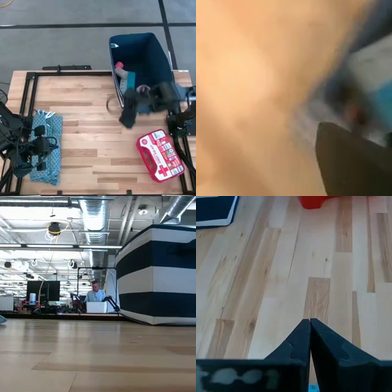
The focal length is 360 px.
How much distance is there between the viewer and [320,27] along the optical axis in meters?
0.48

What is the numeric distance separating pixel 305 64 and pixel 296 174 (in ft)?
0.45

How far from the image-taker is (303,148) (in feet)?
1.48

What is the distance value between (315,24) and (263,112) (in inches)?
5.38

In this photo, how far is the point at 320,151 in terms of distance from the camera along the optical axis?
110mm

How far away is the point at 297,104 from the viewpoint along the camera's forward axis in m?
0.46

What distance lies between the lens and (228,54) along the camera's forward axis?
446 millimetres

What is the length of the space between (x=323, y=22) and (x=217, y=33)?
14.1 cm

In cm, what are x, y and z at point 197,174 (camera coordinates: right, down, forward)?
(-11.4, 9.1, 41.3)

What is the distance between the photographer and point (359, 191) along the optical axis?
0.09 m

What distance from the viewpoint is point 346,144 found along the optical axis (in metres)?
0.10

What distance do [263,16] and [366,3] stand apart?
14.1 cm

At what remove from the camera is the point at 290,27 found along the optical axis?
18.62 inches

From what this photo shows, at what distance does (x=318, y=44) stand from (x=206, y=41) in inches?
5.70

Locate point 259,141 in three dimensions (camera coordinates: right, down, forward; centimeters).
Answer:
(-4.4, 5.3, 43.8)

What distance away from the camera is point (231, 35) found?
451 millimetres

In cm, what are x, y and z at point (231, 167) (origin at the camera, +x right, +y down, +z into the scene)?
(-7.5, 8.2, 42.5)
